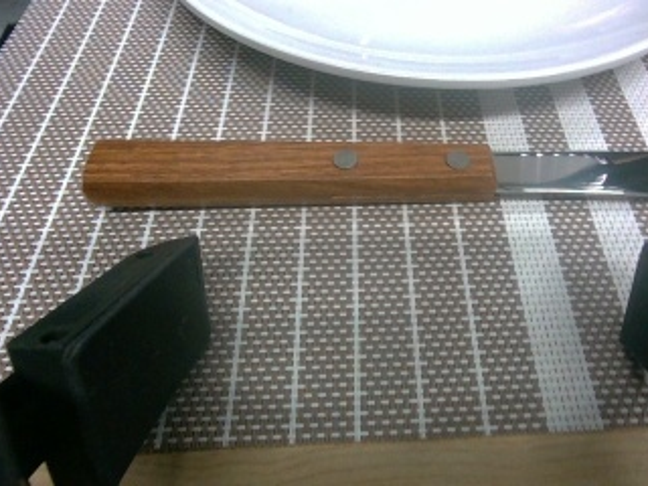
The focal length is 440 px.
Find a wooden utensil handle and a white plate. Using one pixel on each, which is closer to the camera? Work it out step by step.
Wooden utensil handle: pixel (142, 173), depth ≈ 10.2 cm
White plate: pixel (442, 29), depth ≈ 14.4 cm
Depths: 10.2 < 14.4
Closer: wooden utensil handle
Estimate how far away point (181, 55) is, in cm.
14.1
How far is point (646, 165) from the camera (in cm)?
11.6
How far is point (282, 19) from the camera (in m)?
0.14
